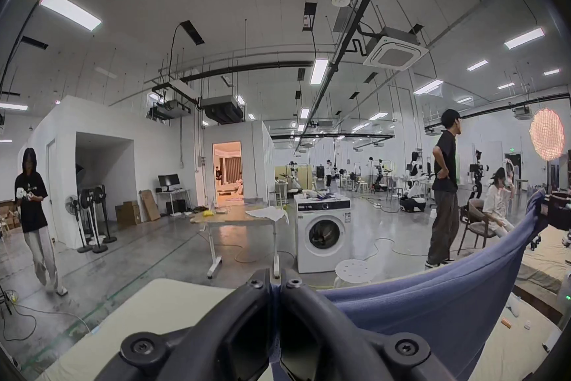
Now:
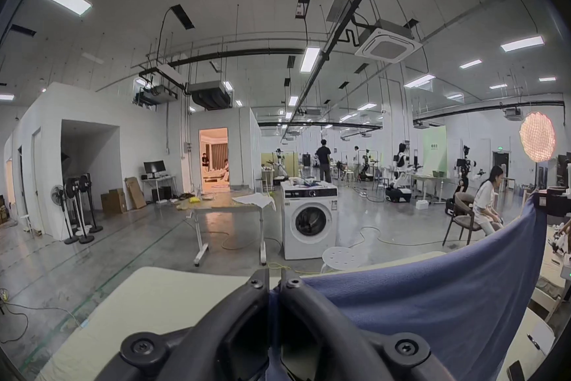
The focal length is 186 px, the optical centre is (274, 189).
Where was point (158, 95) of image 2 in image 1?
[171, 110]
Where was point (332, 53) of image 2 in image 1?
[341, 63]
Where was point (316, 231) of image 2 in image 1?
[329, 244]
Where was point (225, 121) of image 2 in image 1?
[238, 134]
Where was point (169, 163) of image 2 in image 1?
[183, 176]
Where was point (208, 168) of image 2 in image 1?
[222, 182]
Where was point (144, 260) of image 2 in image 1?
[157, 271]
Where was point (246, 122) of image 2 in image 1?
[259, 135]
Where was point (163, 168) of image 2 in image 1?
[177, 182]
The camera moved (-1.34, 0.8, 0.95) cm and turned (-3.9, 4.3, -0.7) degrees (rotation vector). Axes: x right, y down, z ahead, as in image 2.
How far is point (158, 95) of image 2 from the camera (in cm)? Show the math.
In image 1: (171, 110)
Lens distortion: too large to triangulate
Depth by eye ≈ 453.7 cm
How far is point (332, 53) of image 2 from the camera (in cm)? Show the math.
In image 1: (341, 63)
Lens distortion: too large to triangulate
Depth by eye ≈ 557.5 cm
